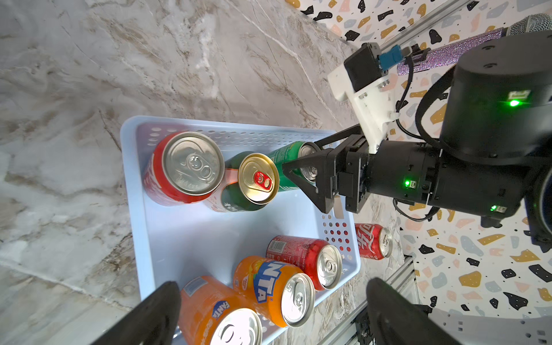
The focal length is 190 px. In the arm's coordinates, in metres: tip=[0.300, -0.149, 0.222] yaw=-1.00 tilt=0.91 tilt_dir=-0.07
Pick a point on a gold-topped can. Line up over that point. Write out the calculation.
Gold-topped can: pixel (250, 183)
Spot straight below the gripper: (176, 250)
Offset right in the image ~ 0.041 m
Offset up in the image ~ 0.069 m
Image right, in the arm's axes = (cos(yaw), sin(yaw)) = (cos(-1.00), sin(-1.00)) = (0.540, -0.841)
Image up, in the arm's axes = (-sin(yaw), cos(yaw)) = (0.841, 0.540)
Move = offset right * image right + offset up * image up = 0.041 * (0.540, -0.841) + 0.069 * (0.841, 0.540) = (0.080, 0.003) m
Target = tip + move = (0.300, -0.149) + (0.080, 0.003) = (0.380, -0.146) m
Distance to move = sqrt(0.080**2 + 0.003**2) = 0.080 m
Lined up to begin with (within 0.02 m)? 0.080 >= 0.02, so no
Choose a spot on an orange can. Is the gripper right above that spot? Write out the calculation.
Orange can: pixel (274, 284)
Spot straight below the gripper: (176, 250)
Offset right in the image ~ 0.085 m
Offset up in the image ~ -0.033 m
Image right, in the arm's axes = (cos(yaw), sin(yaw)) = (cos(-1.00), sin(-1.00)) = (0.540, -0.841)
Image up, in the arm's axes = (-sin(yaw), cos(yaw)) = (0.841, 0.540)
Move = offset right * image right + offset up * image up = 0.085 * (0.540, -0.841) + (-0.033) * (0.841, 0.540) = (0.018, -0.089) m
Target = tip + move = (0.300, -0.149) + (0.018, -0.089) = (0.318, -0.238) m
Distance to move = sqrt(0.018**2 + (-0.089)**2) = 0.091 m
Lined up (within 0.02 m)? 0.091 >= 0.02, so no
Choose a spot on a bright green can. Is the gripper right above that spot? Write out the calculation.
Bright green can: pixel (297, 149)
Spot straight below the gripper: (176, 250)
Offset right in the image ~ 0.113 m
Offset up in the image ~ 0.122 m
Image right, in the arm's axes = (cos(yaw), sin(yaw)) = (cos(-1.00), sin(-1.00)) = (0.540, -0.841)
Image up, in the arm's axes = (-sin(yaw), cos(yaw)) = (0.841, 0.540)
Move = offset right * image right + offset up * image up = 0.113 * (0.540, -0.841) + 0.122 * (0.841, 0.540) = (0.164, -0.029) m
Target = tip + move = (0.300, -0.149) + (0.164, -0.029) = (0.464, -0.178) m
Distance to move = sqrt(0.164**2 + (-0.029)**2) = 0.167 m
Lined up (within 0.02 m)? 0.167 >= 0.02, so no
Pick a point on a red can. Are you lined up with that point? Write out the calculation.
Red can: pixel (317, 256)
Spot straight below the gripper: (176, 250)
Offset right in the image ~ 0.147 m
Offset up in the image ~ -0.009 m
Image right, in the arm's axes = (cos(yaw), sin(yaw)) = (cos(-1.00), sin(-1.00)) = (0.540, -0.841)
Image up, in the arm's axes = (-sin(yaw), cos(yaw)) = (0.841, 0.540)
Move = offset right * image right + offset up * image up = 0.147 * (0.540, -0.841) + (-0.009) * (0.841, 0.540) = (0.072, -0.128) m
Target = tip + move = (0.300, -0.149) + (0.072, -0.128) = (0.372, -0.277) m
Distance to move = sqrt(0.072**2 + (-0.128)**2) = 0.147 m
Lined up (within 0.02 m)? 0.147 >= 0.02, so no
